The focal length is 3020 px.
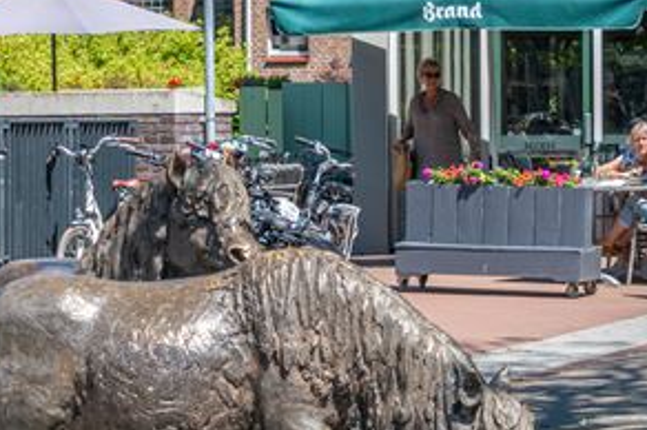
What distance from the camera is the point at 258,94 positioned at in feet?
148

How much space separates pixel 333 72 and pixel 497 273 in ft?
104

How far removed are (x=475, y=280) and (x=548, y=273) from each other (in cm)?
208

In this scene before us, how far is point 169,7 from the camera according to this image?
59.6 metres

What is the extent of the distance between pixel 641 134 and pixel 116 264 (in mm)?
17325

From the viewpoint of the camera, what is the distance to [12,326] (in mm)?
9208

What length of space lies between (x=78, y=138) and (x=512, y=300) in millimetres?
4219

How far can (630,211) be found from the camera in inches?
1016

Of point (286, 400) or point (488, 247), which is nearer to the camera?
point (286, 400)

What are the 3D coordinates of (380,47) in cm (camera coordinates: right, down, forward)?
(56, -166, 3007)

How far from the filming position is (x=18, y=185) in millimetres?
25343

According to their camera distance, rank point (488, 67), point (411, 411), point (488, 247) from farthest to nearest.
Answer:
point (488, 67), point (488, 247), point (411, 411)

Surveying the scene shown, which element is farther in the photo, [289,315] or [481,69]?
[481,69]

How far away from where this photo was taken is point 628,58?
30722 millimetres

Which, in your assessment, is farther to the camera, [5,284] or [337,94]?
[337,94]

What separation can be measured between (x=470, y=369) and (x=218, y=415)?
0.77 m

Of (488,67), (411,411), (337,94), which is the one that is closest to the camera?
(411,411)

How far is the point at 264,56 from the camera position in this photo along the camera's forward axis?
57.7m

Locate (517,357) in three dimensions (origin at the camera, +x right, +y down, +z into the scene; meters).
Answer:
(1.25, 0.92, 19.51)

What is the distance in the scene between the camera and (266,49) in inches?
2270

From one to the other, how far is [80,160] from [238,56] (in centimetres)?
2743

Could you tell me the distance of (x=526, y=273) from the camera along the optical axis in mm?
24800

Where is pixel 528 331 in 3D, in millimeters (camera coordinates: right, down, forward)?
(1465, 831, 21559)
